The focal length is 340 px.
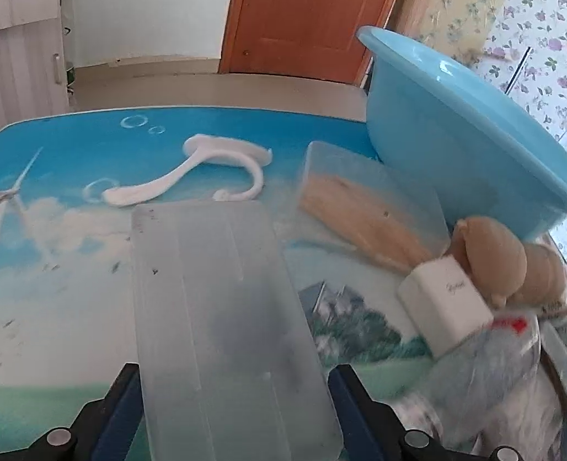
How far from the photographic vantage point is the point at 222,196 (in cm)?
18.8

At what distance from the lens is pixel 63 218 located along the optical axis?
0.497ft

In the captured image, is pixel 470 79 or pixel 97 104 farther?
pixel 97 104

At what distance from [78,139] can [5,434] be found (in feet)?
0.622

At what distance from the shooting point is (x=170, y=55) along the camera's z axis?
1356 mm

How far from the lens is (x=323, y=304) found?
0.157m

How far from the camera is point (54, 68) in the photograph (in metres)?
0.696

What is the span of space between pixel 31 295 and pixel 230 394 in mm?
101

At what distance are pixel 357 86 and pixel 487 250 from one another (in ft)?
6.418

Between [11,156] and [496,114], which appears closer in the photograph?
[11,156]

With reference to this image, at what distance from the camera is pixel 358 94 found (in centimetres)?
179.5

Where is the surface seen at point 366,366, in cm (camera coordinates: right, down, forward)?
(3.9, 5.9, 14.1)

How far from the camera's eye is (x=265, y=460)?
0.086 meters

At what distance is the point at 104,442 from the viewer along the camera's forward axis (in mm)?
61

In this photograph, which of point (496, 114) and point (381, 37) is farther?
point (496, 114)

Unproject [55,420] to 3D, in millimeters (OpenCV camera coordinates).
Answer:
(-82, 67, 89)

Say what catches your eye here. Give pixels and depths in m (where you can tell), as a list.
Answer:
- white plastic hanger (168, 180)
- frosted translucent plastic box (226, 336): 0.107 m
- printed table (13, 300): 0.114 m

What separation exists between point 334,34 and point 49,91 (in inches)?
54.89
